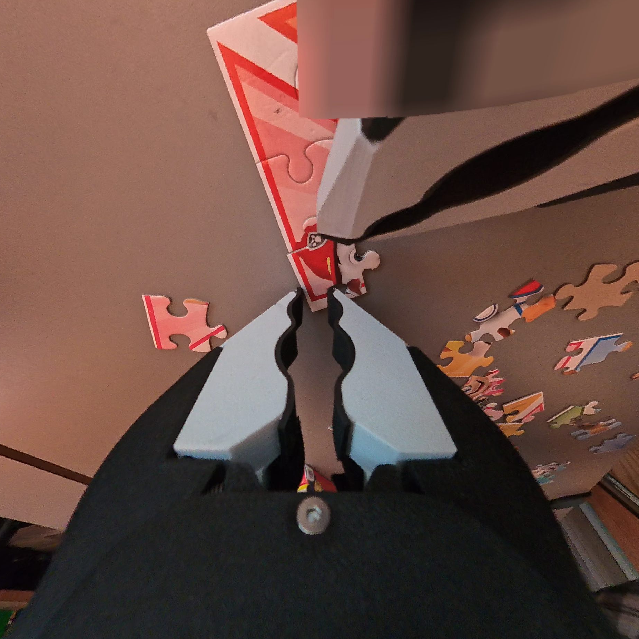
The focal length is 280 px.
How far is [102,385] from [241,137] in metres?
0.186

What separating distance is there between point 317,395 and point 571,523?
5431mm

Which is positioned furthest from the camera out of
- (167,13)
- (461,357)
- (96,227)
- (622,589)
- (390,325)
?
(622,589)

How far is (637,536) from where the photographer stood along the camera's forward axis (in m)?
0.586

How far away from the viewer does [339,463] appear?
0.312m

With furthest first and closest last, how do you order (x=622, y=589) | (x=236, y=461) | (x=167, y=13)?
(x=622, y=589) > (x=167, y=13) > (x=236, y=461)

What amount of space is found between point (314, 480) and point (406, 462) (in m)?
0.284

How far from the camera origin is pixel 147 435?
0.066 metres

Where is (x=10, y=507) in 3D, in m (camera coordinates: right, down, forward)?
(-0.357, 0.218, 0.313)

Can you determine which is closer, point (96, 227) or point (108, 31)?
point (108, 31)

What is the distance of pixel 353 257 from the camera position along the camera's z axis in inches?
5.57

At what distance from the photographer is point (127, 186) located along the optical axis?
11.1cm

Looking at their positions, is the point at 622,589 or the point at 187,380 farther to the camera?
the point at 622,589

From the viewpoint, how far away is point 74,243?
0.124 meters

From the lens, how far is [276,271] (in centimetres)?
14.3

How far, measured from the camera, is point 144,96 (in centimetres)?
9.4

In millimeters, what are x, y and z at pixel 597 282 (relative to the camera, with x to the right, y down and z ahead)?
(163, -21, 166)

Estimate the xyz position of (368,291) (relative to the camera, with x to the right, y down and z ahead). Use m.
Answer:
(0.028, -0.015, 0.158)

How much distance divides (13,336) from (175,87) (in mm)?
165

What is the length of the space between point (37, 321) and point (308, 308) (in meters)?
0.148

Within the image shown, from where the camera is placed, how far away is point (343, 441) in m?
0.072

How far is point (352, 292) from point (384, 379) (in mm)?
81
